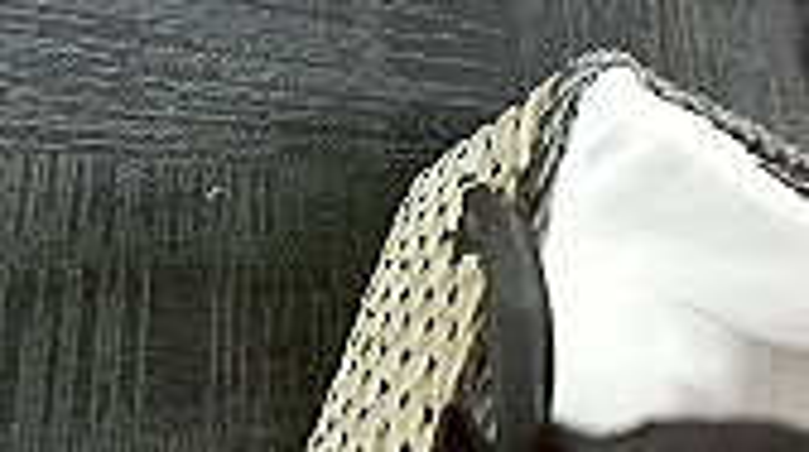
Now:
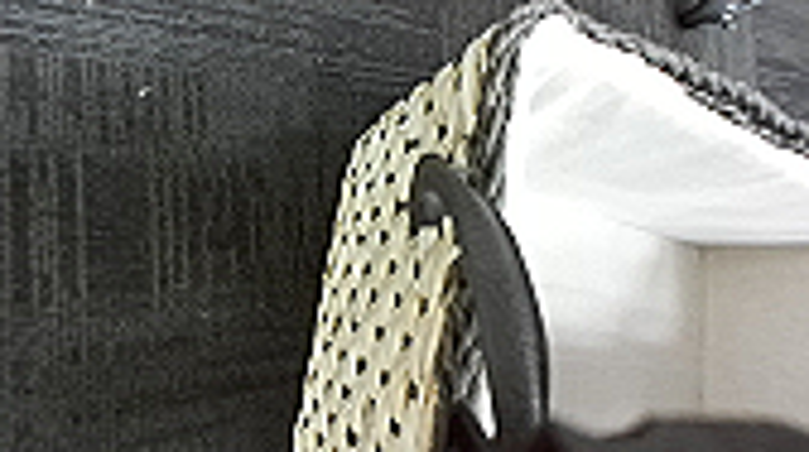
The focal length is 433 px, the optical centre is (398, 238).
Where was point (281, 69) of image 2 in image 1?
[351, 160]
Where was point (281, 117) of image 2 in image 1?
[349, 210]
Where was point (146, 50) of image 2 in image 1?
[219, 150]
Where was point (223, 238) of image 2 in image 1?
[283, 344]
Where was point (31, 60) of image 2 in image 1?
[113, 168]
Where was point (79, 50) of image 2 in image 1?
[157, 156]
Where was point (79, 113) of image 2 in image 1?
[151, 217]
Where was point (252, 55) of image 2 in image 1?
[322, 147]
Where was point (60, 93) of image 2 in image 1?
[135, 199]
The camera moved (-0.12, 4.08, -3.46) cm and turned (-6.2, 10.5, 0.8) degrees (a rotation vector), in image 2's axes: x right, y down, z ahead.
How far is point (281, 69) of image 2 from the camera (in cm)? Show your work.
Match in image 1: (351, 160)
Lens distortion: small
Without the rotation = (351, 160) rotated by (6.2, -10.5, -0.8) degrees = (264, 108)
Shift in y = 108 - 69 = 39 px
Pixels from centre = 108 - 238 = -130 px
Depth = (focal length * move down - pixels from centre * move ahead) / shift = (433 * 4.08 - (-130) * (-3.46)) / 39 = (1766.64 - 449.8) / 39 = 1316.84 / 39 = 33.8 cm
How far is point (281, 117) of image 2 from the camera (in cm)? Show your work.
Match in image 1: (349, 210)
Lens distortion: small
Without the rotation = (349, 210) rotated by (6.2, -10.5, -0.8) degrees = (264, 162)
Shift in y = 162 - 117 = 45 px
Pixels from centre = 162 - 238 = -76 px
Depth = (focal length * move down - pixels from centre * move ahead) / shift = (433 * 4.08 - (-76) * (-3.46)) / 45 = (1766.64 - 262.96) / 45 = 1503.68 / 45 = 33.4 cm
